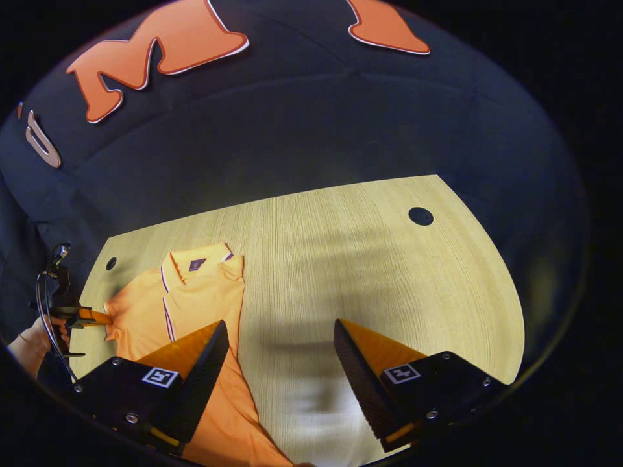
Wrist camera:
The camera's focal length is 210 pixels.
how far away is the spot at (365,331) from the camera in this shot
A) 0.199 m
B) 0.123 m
B
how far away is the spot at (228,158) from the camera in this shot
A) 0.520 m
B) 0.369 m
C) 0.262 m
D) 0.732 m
B
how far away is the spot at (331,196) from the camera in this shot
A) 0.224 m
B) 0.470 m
B
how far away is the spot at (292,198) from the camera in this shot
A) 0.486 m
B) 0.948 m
A
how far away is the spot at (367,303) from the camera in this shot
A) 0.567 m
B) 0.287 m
B
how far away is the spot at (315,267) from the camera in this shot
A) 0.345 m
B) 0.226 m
A
